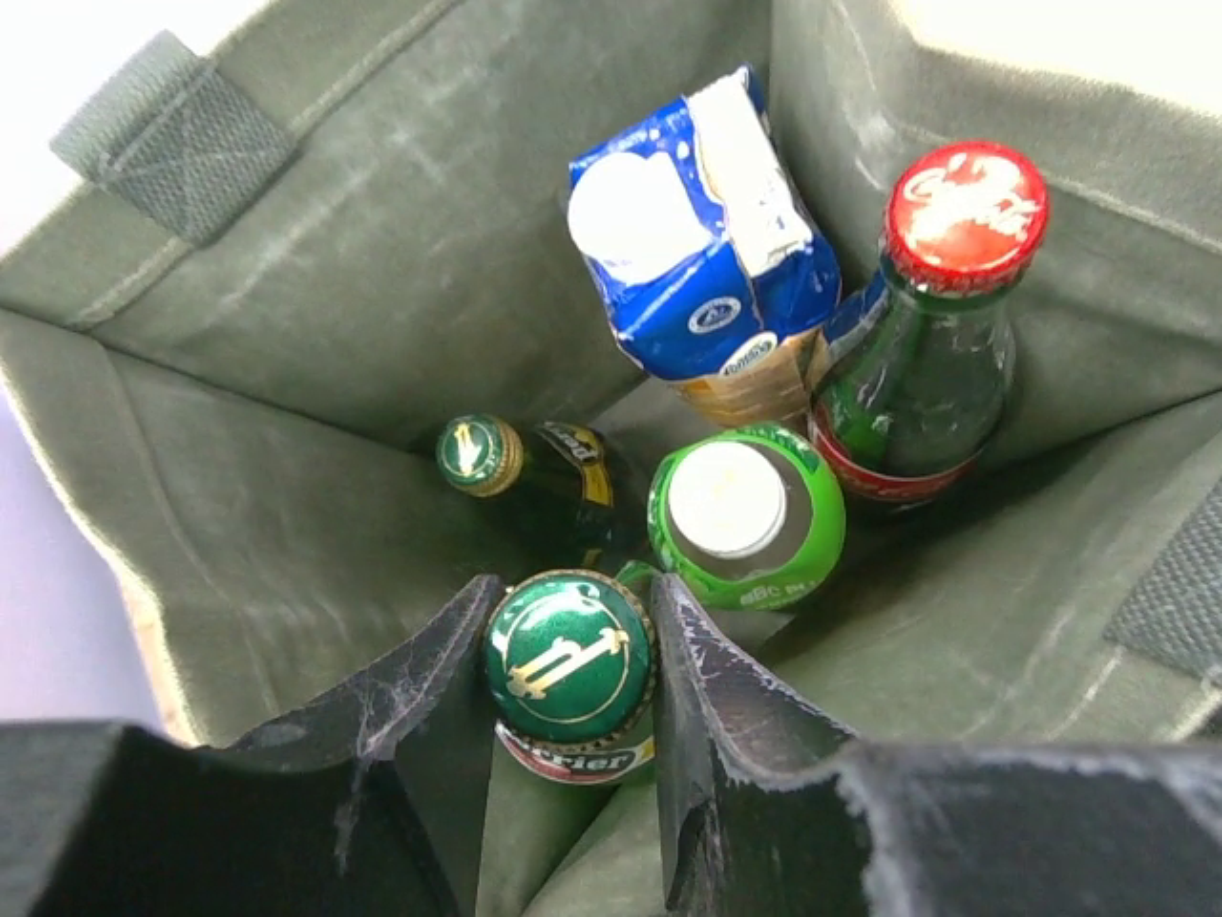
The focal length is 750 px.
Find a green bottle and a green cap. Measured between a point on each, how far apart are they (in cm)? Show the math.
Green bottle: pixel (745, 505), depth ~ 19.6 cm
Green cap: pixel (569, 635), depth ~ 10.9 cm
Gap across the image ~ 4.3 cm
Depth gap = 19.6 - 10.9 = 8.7 cm
Distance = sqrt(gap across the image**2 + depth gap**2) = sqrt(4.3**2 + 8.7**2) = 9.7 cm
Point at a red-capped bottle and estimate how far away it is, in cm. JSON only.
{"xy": [909, 402], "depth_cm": 19.9}
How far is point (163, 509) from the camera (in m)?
0.178
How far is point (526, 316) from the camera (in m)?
0.312
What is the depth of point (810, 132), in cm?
20.5
